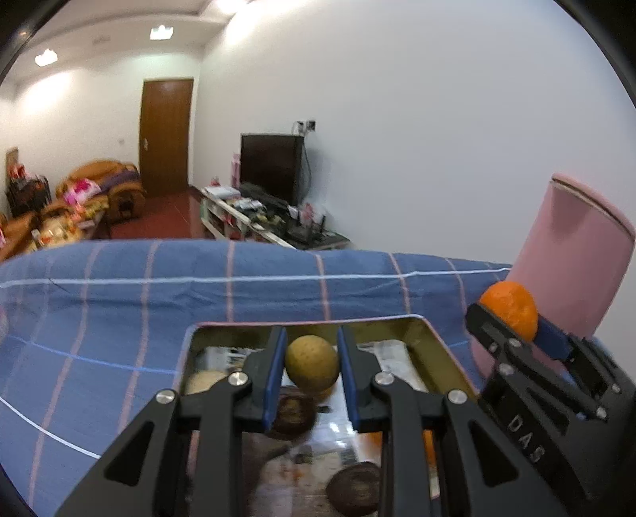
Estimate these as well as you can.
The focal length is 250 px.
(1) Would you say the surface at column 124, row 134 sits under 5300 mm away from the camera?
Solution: yes
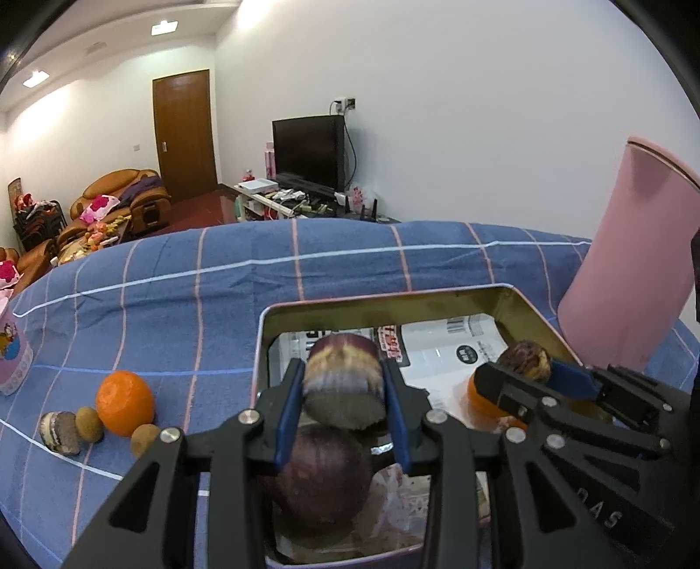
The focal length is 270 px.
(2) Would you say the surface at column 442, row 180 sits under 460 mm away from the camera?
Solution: no
